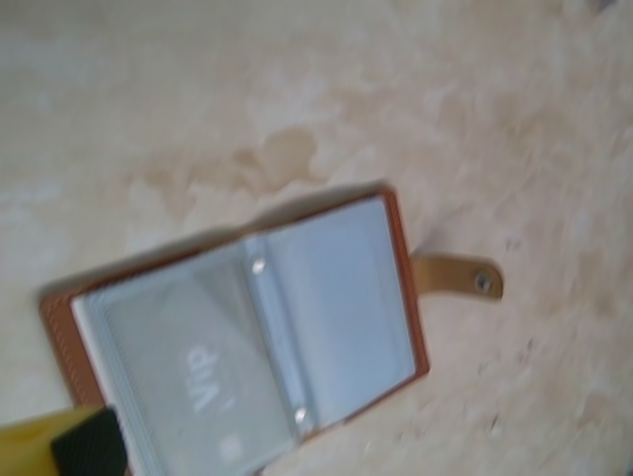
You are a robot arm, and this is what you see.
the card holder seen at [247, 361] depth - 22 cm
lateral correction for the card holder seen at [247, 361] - left by 6 cm
